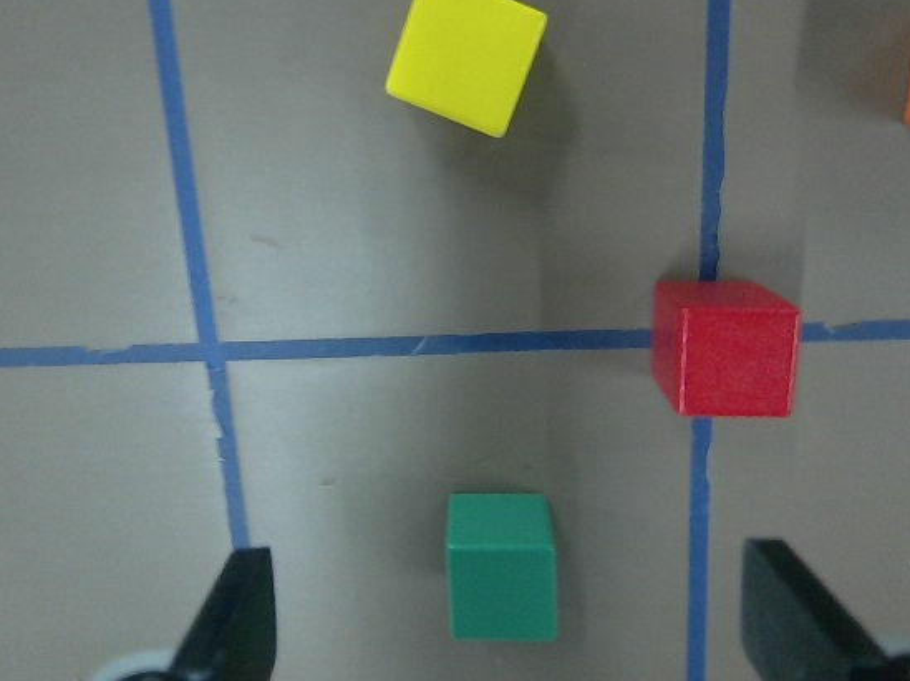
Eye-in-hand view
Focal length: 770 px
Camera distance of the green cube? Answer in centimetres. around 35.0 centimeters
